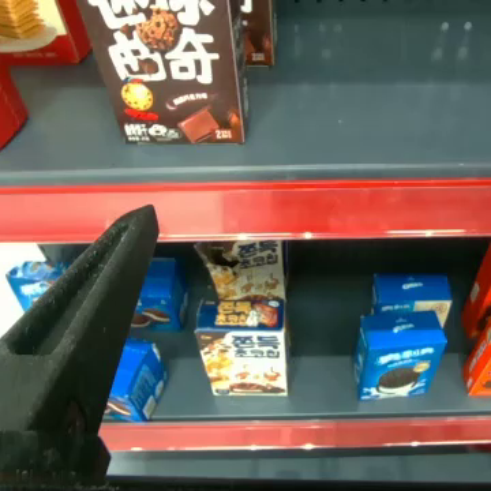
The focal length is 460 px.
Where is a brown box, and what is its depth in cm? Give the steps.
Location: (165, 42)
Edge pixels: (101, 71), (244, 71)
Size in the image = 244 − 101 = 143 px
True size ≈ 9.2 cm
Depth = focal length × true size / size in the image = 460 × 9.2 / 143 = 29.6 cm
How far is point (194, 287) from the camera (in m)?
0.768
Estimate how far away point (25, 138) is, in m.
0.344
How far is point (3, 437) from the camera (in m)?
0.065
